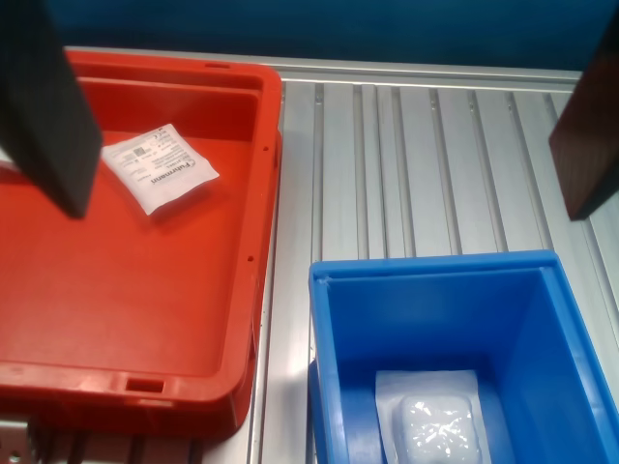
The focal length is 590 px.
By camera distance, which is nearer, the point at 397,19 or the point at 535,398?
the point at 535,398

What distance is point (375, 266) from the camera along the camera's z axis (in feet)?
1.131

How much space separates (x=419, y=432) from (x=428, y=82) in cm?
38.0

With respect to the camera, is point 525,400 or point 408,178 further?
point 408,178

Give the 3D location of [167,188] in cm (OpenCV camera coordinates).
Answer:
(-11.9, -3.2, 49.5)

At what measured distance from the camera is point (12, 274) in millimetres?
471

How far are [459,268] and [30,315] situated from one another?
1.051ft

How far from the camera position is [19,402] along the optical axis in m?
0.359

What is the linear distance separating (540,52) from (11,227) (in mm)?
602

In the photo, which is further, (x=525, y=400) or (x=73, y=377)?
(x=525, y=400)

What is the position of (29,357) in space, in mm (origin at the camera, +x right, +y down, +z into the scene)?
(-204, 96, 433)

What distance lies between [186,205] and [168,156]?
46mm

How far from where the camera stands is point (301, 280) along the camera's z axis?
0.483 meters

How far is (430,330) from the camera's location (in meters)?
0.406

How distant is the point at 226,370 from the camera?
353 mm

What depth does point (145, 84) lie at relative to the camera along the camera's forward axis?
52.0cm

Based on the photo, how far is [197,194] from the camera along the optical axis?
526 millimetres

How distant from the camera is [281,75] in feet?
2.056

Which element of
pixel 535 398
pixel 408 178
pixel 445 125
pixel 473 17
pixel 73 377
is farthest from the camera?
pixel 473 17

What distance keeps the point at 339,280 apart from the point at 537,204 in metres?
0.279

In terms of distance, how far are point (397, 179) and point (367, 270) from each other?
22.4 centimetres

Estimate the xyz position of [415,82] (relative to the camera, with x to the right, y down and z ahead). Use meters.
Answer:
(0.112, -0.152, 0.628)

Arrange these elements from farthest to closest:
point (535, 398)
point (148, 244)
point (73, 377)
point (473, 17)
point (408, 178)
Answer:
point (473, 17) > point (408, 178) > point (148, 244) > point (535, 398) > point (73, 377)
